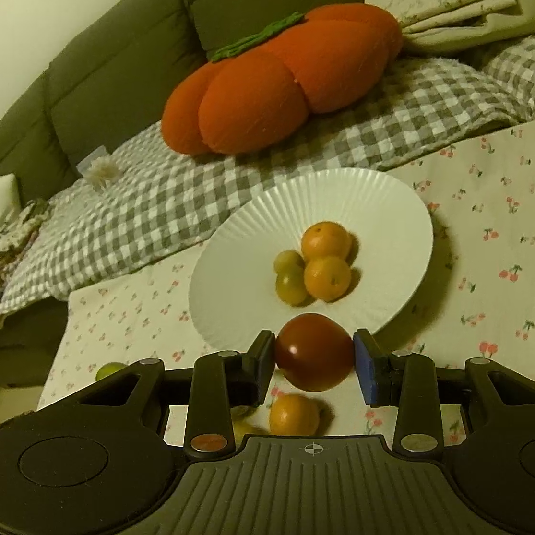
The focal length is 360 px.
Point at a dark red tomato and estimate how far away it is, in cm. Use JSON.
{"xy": [313, 350], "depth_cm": 12.4}
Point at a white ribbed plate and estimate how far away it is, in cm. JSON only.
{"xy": [232, 298], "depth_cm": 29.7}
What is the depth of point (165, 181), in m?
0.454
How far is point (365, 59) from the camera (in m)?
0.341
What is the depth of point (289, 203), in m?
0.349
